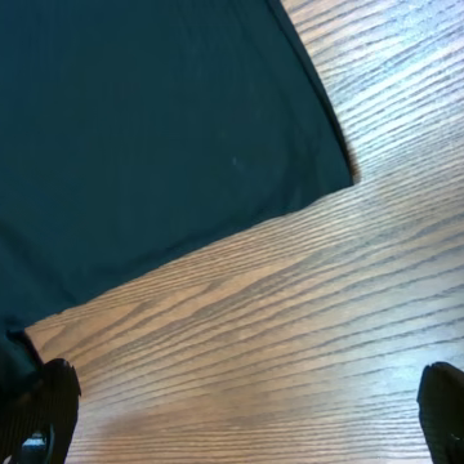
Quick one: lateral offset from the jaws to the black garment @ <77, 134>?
Left 13.6cm.
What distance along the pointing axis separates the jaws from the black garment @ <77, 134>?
About 25.9cm.
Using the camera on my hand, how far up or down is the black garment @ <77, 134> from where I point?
Up 0.3cm.
